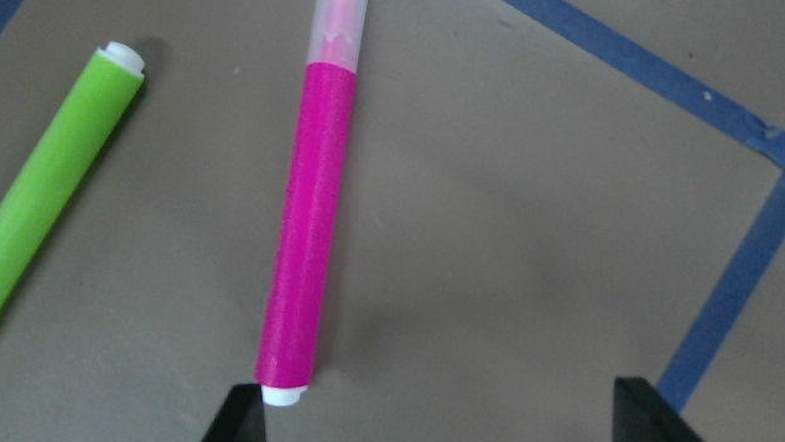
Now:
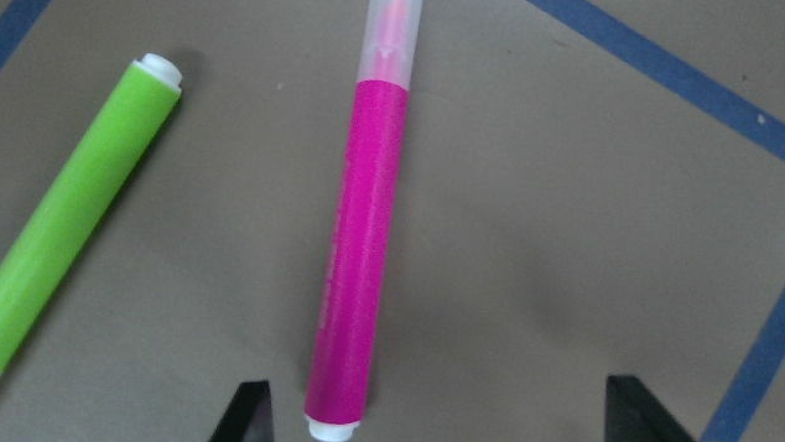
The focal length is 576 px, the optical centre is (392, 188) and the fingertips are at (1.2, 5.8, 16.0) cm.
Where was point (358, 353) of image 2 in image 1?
[303, 320]
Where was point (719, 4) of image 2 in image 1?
out of view
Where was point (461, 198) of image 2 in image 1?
[409, 176]
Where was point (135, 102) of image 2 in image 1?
[99, 88]
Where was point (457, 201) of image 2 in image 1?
[405, 179]
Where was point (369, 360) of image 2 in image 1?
[316, 327]
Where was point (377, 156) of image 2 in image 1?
[321, 136]
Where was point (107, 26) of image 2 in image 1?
[76, 18]
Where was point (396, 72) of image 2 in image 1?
[342, 55]
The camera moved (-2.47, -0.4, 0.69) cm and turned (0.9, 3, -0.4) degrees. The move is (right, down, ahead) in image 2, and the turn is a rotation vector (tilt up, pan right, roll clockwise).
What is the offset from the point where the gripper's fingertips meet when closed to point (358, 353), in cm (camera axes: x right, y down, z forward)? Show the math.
Match in image 1: (303, 320)
Lens distortion: small
Without the rotation = (303, 320) rotated by (-0.9, -3, 0.4) degrees = (270, 330)
Parallax in x = 270 − 358 = -88 px
Pixels from centre = 270 − 392 = -122 px
Depth = (focal length × move right − pixels from centre × move ahead) ÷ parallax = (576 × (-2.47) − (-122) × 0.69) ÷ (-88) = (-1422.72 − (-84.18)) ÷ (-88) = -1338.54 ÷ (-88) = 15.2 cm
Right of the camera = (x − centre x) × depth ÷ focal length = (358 − 392) × 15.2 ÷ 576 = -0.9 cm
Down from the camera = (y − centre y) × depth ÷ focal length = (353 − 188) × 15.2 ÷ 576 = 4.4 cm
Offset = (right, down, depth) − fingertips = (-0.9, 4.4, 15.2) − (1.2, 5.8, 16.0) = (-2.1, -1.4, -0.8) cm
If I closed now, would that point be between the fingertips? maybe
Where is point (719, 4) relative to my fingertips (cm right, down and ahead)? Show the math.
Match in image 1: out of view, so can't triangulate
Depth by eye ≈ 17.7 cm
Right of the camera = (x − centre x) × depth ÷ focal length = (719 − 392) × 17.7 ÷ 576 = 10.0 cm
Down from the camera = (y − centre y) × depth ÷ focal length = (4 − 188) × 17.7 ÷ 576 = -5.7 cm
Offset = (right, down, depth) − fingertips = (10.0, -5.7, 17.7) − (1.2, 5.8, 16.0) = (8.8, -11.5, 1.7) cm
If I closed now, would that point be between the fingertips? no
